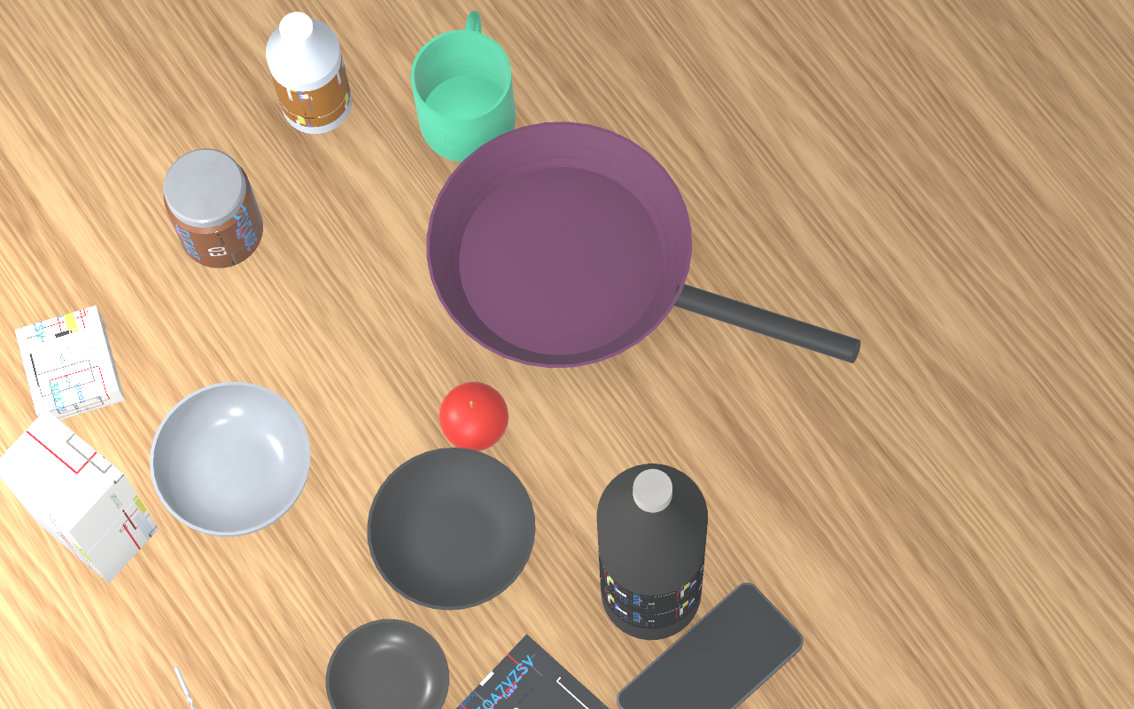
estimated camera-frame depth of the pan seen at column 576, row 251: 234 centimeters.
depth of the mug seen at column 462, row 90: 240 centimeters.
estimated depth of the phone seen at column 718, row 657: 221 centimeters.
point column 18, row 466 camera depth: 211 centimeters.
